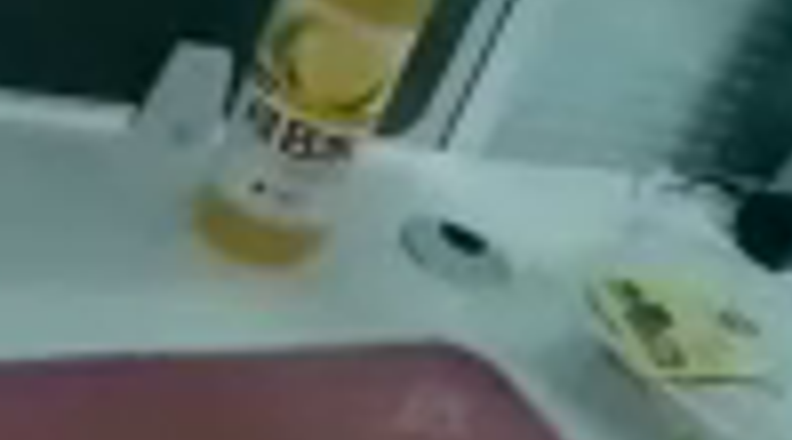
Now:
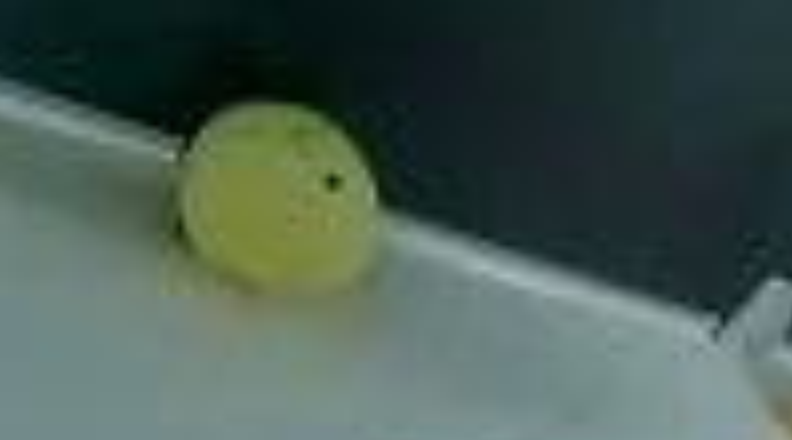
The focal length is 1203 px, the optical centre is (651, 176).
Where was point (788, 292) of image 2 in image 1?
[212, 59]
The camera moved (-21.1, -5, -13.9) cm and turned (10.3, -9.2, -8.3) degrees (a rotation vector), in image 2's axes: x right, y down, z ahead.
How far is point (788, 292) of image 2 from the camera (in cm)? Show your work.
Match in image 1: (212, 59)
Lens distortion: too large to triangulate
Depth ~ 75.6 cm
